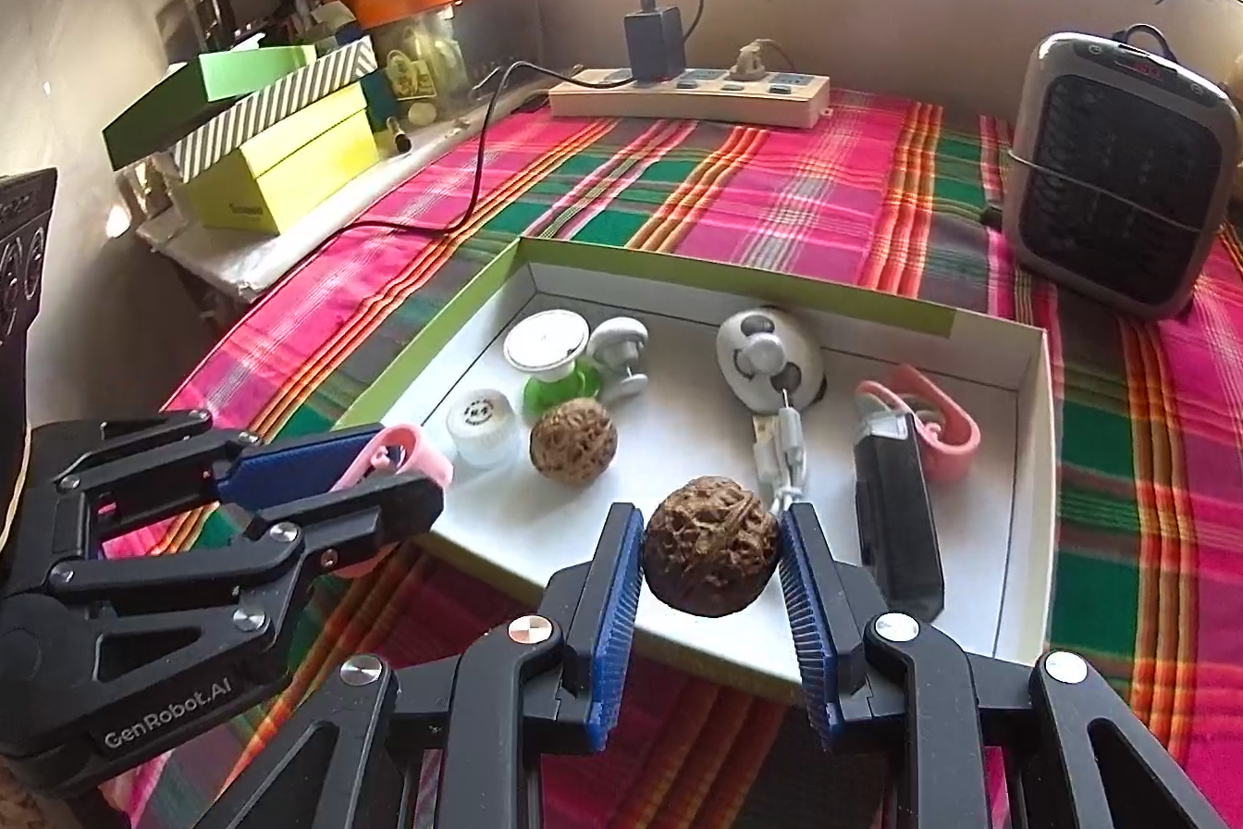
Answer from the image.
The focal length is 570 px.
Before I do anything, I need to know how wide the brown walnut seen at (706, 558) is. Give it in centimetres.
2.7 centimetres

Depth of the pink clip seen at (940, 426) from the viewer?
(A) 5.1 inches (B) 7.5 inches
B

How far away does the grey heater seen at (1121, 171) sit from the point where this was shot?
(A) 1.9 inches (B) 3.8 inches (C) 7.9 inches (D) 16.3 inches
C

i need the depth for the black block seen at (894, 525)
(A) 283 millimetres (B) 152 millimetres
B

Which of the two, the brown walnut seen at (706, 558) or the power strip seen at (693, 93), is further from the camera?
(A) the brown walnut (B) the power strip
B

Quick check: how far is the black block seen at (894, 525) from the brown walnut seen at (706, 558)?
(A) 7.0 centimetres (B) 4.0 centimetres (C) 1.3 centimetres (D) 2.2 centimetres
A

